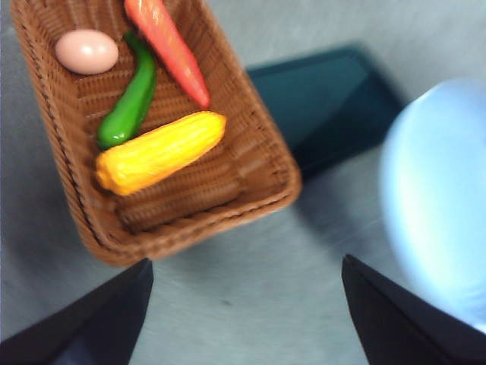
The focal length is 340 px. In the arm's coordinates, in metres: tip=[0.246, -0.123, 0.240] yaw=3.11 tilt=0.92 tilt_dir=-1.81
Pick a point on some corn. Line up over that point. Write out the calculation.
Corn: pixel (159, 152)
Where the gripper would land: (186, 340)
Gap right in the picture ~ -0.045 m
Gap up in the picture ~ 0.144 m
Picture right, in the arm's axes = (cos(yaw), sin(yaw)) = (cos(3.11), sin(3.11)) = (-1.000, 0.032)
Picture up, in the arm's axes = (-sin(yaw), cos(yaw)) = (-0.032, -1.000)
Move = gap right * picture right + gap up * picture up = -0.045 * (-1.000, 0.032) + 0.144 * (-0.032, -1.000) = (0.040, -0.145) m
New position = tip + move = (0.246, -0.123) + (0.040, -0.145) = (0.286, -0.268) m
Distance to move = sqrt(0.040**2 + (-0.145)**2) = 0.150 m
Lined up already (within 0.02 m)? 0.150 >= 0.02, so no
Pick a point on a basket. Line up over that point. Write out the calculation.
Basket: pixel (258, 144)
Where the gripper would land: (186, 340)
Gap right in the picture ~ 0.051 m
Gap up in the picture ~ 0.178 m
Picture right, in the arm's axes = (cos(yaw), sin(yaw)) = (cos(3.11), sin(3.11)) = (-1.000, 0.032)
Picture up, in the arm's axes = (-sin(yaw), cos(yaw)) = (-0.032, -1.000)
Move = gap right * picture right + gap up * picture up = 0.051 * (-1.000, 0.032) + 0.178 * (-0.032, -1.000) = (-0.057, -0.176) m
New position = tip + move = (0.246, -0.123) + (-0.057, -0.176) = (0.189, -0.299) m
Distance to move = sqrt((-0.057)**2 + (-0.176)**2) = 0.185 m
Lined up already (within 0.02 m)? 0.185 >= 0.02, so no
